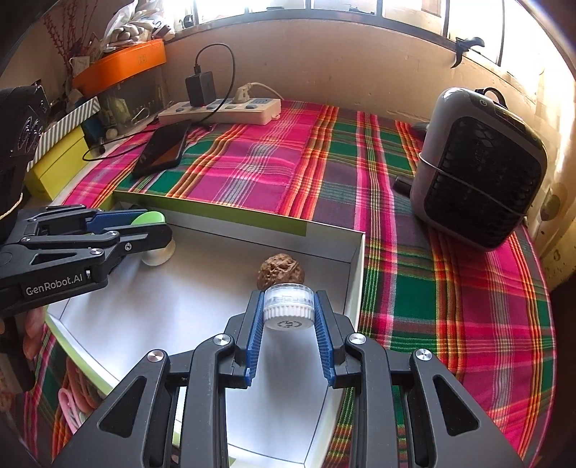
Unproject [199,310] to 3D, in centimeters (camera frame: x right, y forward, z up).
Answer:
(-5.9, 13.8, -4.7)

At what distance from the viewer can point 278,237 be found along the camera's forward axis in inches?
6.18

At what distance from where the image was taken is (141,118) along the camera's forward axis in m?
0.411

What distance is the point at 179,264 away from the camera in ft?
0.525

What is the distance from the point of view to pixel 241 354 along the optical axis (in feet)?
0.239

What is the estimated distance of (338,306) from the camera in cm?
13.7

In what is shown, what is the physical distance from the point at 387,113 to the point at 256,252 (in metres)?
0.422

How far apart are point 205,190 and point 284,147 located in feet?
0.383

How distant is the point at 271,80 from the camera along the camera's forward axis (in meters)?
0.395

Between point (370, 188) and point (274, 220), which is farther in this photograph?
point (370, 188)

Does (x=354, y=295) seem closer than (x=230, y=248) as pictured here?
Yes

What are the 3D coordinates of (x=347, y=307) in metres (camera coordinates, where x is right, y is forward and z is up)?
(0.037, 0.125, -0.040)

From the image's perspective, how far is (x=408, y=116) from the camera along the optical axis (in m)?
0.361

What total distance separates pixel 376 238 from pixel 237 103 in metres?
0.327

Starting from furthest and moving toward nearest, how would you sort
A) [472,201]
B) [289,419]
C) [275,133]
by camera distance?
[275,133] → [472,201] → [289,419]

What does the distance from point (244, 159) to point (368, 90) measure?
0.322m

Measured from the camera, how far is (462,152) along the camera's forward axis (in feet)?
0.377
